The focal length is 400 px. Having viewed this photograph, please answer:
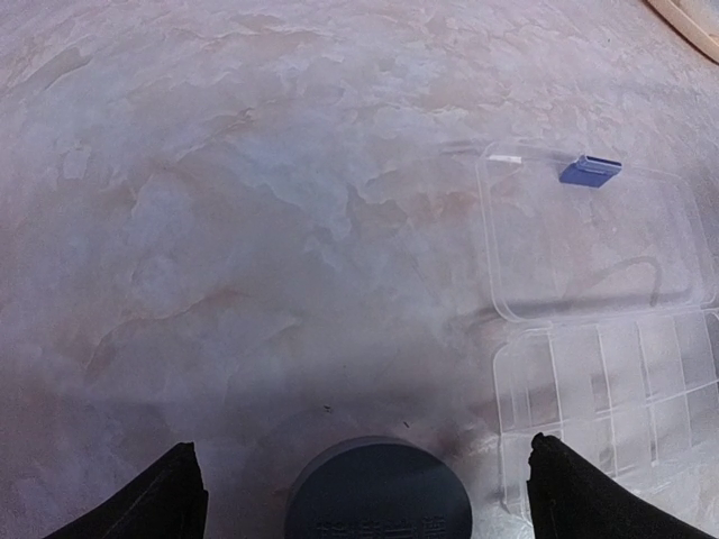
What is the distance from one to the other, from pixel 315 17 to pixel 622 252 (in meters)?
0.19

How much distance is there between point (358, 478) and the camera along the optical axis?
90 millimetres

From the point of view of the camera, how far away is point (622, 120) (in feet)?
0.62

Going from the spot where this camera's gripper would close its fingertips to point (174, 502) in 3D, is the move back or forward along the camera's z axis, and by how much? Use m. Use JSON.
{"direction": "back", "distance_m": 0.017}

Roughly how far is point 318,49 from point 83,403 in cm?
17.8

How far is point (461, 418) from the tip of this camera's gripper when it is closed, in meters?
0.04

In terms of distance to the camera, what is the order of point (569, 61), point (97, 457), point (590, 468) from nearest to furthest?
point (590, 468) < point (97, 457) < point (569, 61)

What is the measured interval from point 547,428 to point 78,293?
0.564 feet

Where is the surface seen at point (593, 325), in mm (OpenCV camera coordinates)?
(92, 22, 138)

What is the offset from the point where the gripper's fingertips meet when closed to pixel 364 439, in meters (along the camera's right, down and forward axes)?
(0.000, 0.001, 0.020)

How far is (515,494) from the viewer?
0.11 metres

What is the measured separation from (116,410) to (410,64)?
0.621 ft

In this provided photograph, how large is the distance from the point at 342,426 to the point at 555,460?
6.3cm

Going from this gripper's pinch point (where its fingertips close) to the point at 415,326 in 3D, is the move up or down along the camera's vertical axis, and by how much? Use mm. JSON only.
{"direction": "up", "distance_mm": 32}

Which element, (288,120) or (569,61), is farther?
(569,61)

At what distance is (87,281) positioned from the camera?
0.12 m

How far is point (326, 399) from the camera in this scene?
117mm

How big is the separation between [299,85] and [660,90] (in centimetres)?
26.2

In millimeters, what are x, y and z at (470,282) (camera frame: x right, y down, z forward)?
(39, 4, 137)

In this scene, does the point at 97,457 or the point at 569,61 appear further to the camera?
the point at 569,61

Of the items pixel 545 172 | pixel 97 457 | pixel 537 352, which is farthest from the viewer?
pixel 545 172

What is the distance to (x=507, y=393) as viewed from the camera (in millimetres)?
124

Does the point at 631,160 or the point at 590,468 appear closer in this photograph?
the point at 590,468

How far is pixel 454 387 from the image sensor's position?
123mm

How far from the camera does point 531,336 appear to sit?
0.436 ft

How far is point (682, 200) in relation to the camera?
175 mm

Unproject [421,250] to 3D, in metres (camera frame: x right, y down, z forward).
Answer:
(0.021, -0.007, 0.139)
